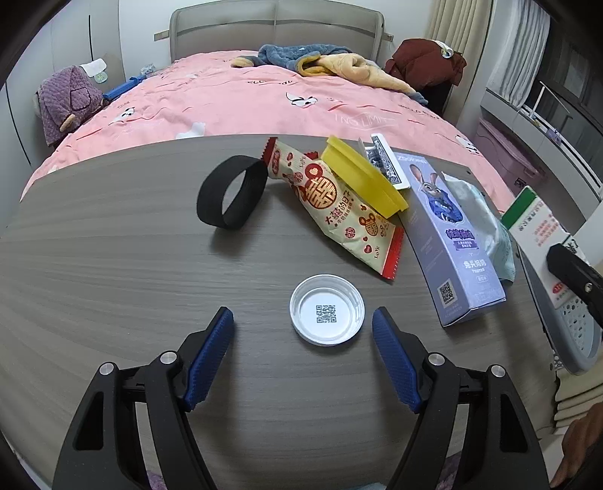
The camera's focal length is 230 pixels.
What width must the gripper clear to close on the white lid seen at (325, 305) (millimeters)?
40

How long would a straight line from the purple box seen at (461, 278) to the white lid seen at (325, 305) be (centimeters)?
8.4

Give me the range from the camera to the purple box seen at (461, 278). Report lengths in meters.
0.114

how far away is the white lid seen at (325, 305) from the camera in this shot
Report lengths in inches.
5.0

